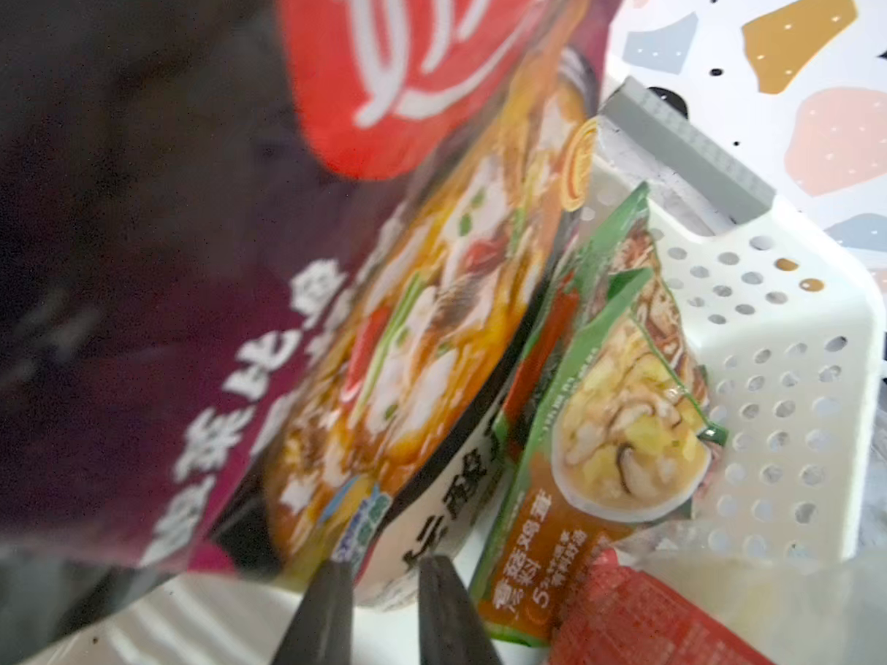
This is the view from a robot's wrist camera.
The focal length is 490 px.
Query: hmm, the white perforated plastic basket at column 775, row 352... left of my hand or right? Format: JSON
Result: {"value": "right"}
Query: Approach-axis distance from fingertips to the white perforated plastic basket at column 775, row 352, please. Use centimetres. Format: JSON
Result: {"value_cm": 14.0}
